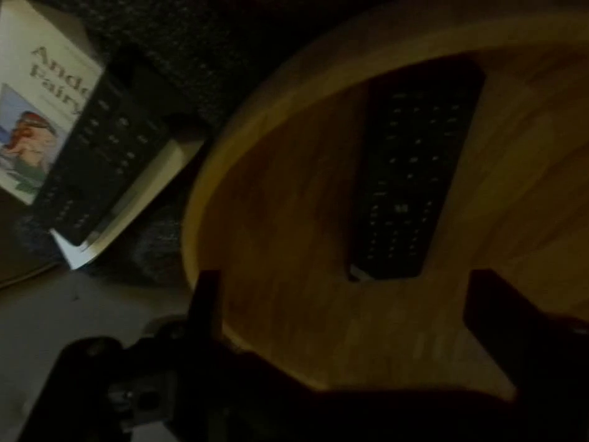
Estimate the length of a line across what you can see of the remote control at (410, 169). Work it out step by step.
Real size ≈ 5.4 cm
Edges: (361, 157), (452, 180)
Size in the image = √((452 − 361)² + (180 − 157)²) = 94 px
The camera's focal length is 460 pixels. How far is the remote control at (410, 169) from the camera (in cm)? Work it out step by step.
Depth = focal length × real size ÷ size in the image = 460 × 5.4 ÷ 94 = 26.4 cm
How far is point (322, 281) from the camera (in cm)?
32.9
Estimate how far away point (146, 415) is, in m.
0.12
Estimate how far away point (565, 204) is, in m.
0.26
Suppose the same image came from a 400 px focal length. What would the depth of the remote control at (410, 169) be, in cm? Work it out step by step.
Depth = focal length × real size ÷ size in the image = 400 × 5.4 ÷ 94 = 23.0 cm
